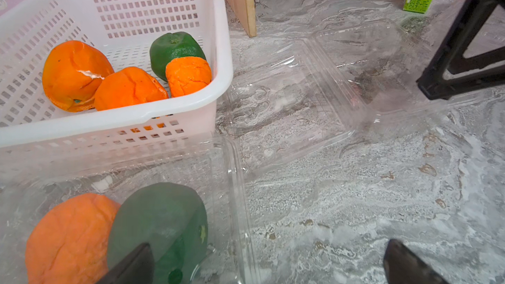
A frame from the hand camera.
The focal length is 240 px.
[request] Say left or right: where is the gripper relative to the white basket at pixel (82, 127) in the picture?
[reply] Right.
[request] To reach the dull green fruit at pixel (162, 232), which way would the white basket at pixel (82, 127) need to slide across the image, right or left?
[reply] Right.
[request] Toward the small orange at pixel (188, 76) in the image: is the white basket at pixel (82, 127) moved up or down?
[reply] Up.
